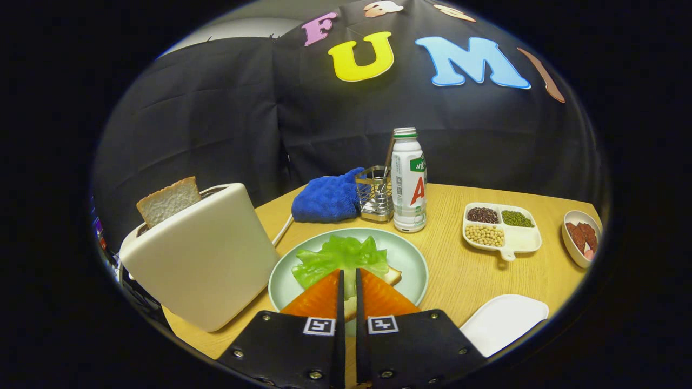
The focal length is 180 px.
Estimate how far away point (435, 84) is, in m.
0.369
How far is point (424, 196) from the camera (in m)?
0.259
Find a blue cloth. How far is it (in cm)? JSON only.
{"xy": [327, 197], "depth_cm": 37.0}
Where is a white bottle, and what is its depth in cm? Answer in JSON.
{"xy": [409, 181], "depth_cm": 24.8}
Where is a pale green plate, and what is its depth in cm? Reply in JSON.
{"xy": [413, 265], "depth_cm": 19.5}
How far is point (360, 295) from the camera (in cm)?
10.0
